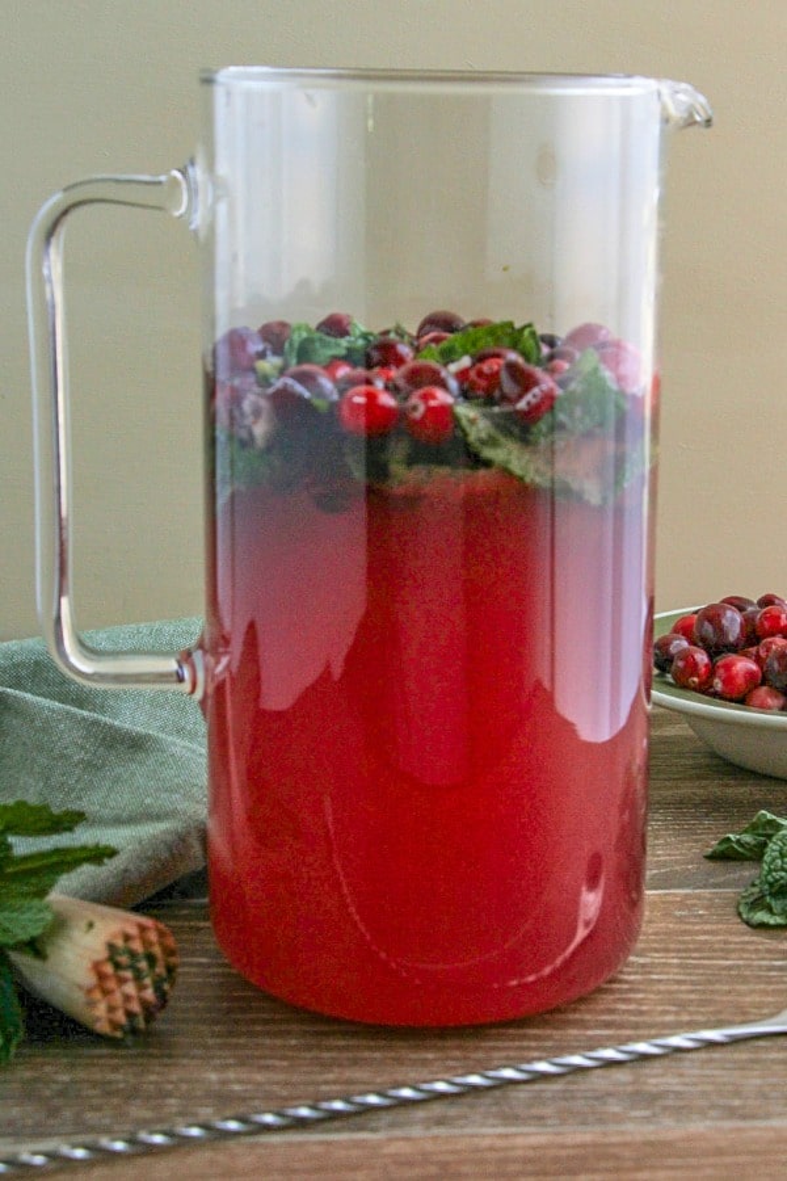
[INFO] depth to the glass pitcher (centimeters): 56.8
[INFO] point-to-point distance the spot at 302,130–the clear glass rim at 432,78 (centimeters): 3.3
[INFO] the wooden muddler distance from lens (centimeters): 58.2
